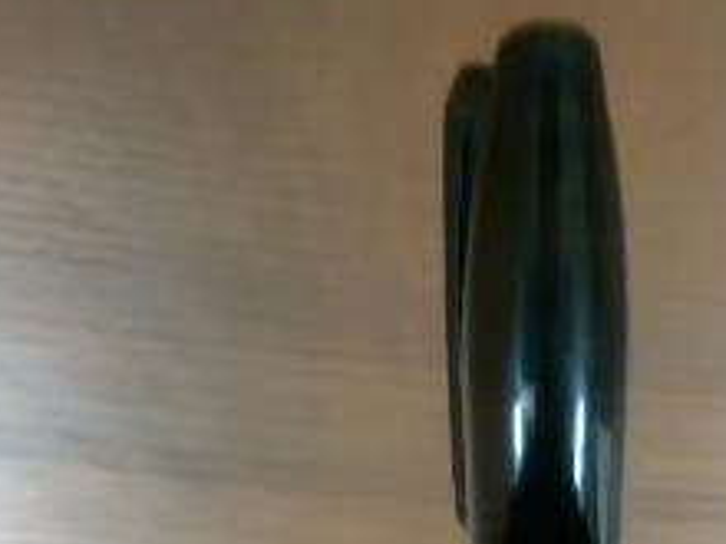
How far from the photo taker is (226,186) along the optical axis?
0.143m

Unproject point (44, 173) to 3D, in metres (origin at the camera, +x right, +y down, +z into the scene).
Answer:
(-0.040, -0.013, 0.146)

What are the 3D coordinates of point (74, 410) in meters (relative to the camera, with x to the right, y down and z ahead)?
(-0.039, 0.019, 0.160)

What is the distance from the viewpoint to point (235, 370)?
0.154 m

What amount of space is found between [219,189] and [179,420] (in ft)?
0.117

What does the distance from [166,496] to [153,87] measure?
2.40 inches

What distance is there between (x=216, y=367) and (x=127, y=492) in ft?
0.084

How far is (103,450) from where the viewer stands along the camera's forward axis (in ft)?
0.532

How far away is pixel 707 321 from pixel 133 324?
7.8cm

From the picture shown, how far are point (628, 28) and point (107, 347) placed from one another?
0.082 m

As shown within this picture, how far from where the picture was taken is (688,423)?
14.7cm

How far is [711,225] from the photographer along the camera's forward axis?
0.135 meters

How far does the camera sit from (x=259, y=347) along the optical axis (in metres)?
0.152

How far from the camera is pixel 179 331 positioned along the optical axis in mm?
152

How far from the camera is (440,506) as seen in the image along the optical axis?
158 mm

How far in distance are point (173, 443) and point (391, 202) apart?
0.161ft

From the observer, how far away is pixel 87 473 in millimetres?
164

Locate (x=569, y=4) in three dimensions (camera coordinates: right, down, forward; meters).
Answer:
(0.025, -0.032, 0.126)
